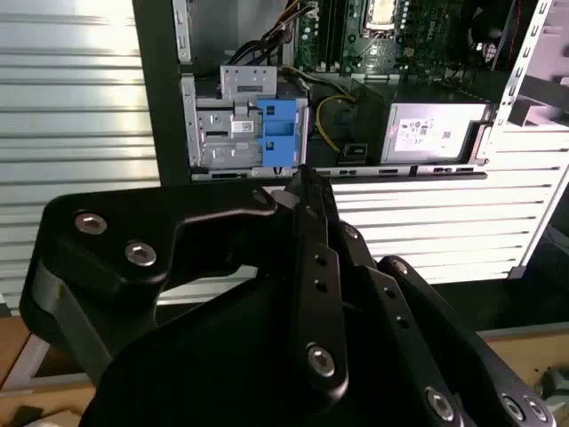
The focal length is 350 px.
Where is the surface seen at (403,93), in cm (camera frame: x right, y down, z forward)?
(15.2, -14.8, 44.6)

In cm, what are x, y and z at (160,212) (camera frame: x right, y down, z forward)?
(-3.1, 0.0, 8.8)

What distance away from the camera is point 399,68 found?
1.660ft

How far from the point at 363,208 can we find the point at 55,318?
612 millimetres

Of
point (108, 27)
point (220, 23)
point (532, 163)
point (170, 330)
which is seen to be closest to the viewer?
point (170, 330)

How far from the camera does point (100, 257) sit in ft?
0.225

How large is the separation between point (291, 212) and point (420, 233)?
24.99 inches

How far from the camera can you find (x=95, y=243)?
0.071m

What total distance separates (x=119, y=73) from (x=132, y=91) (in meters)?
0.025

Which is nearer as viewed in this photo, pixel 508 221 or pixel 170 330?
pixel 170 330

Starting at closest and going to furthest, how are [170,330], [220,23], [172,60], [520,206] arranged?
[170,330]
[172,60]
[220,23]
[520,206]

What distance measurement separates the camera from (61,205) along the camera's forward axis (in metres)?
0.076

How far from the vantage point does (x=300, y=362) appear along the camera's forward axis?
6.2 centimetres

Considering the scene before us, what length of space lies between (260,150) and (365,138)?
15.5 centimetres

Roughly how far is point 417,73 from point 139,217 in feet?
1.720

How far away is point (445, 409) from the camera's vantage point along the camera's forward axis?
65mm

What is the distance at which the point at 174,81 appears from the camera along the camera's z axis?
36.9 centimetres

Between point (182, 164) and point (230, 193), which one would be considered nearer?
point (230, 193)

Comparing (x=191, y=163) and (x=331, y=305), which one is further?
(x=191, y=163)

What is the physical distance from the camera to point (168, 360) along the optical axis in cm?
6.1

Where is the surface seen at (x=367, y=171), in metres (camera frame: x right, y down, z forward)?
(0.112, -0.052, 0.468)

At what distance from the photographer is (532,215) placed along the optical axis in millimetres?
695

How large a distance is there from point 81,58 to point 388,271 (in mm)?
460
